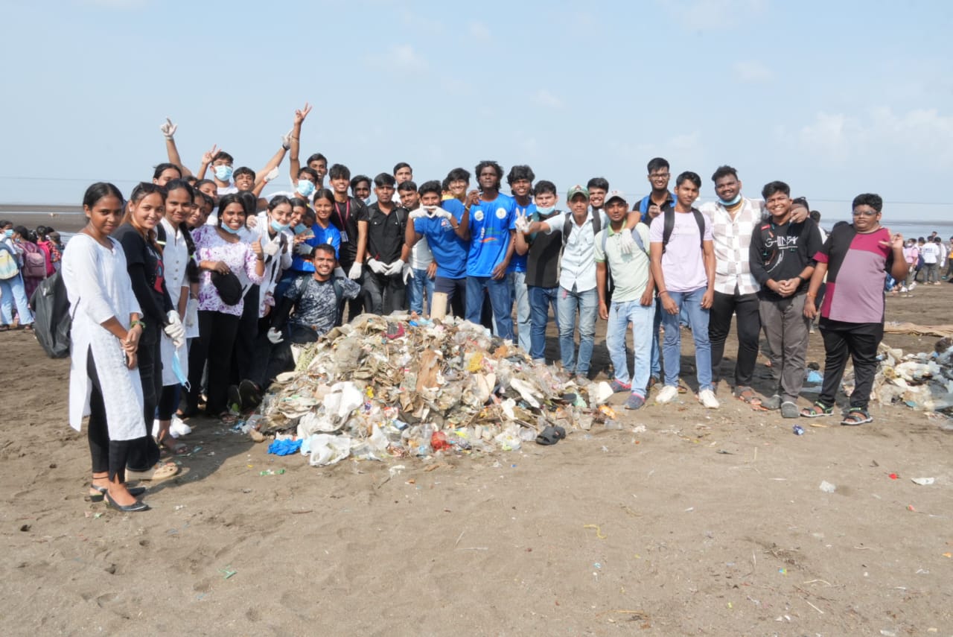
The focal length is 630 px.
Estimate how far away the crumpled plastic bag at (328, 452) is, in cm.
495.3
